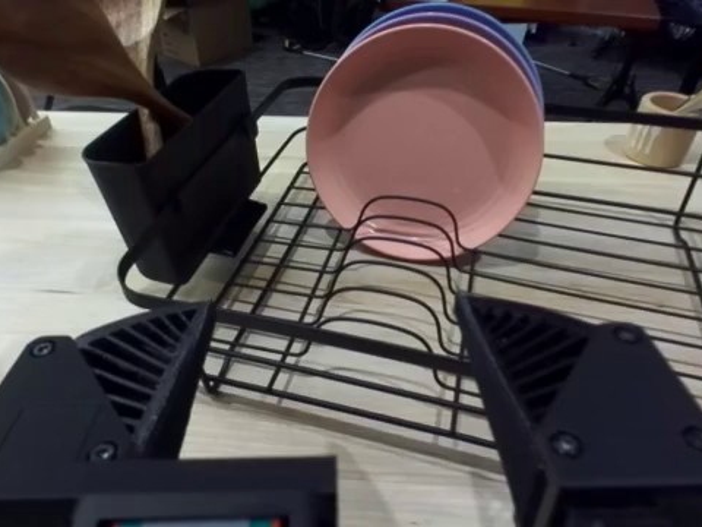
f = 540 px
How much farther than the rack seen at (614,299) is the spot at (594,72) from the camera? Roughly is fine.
2497 mm.

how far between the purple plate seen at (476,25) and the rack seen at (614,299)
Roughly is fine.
225 mm.

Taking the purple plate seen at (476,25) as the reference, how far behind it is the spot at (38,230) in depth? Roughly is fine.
90 mm.

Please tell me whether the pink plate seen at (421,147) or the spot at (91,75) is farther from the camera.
The pink plate seen at (421,147).

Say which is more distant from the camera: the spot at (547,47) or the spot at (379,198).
The spot at (547,47).

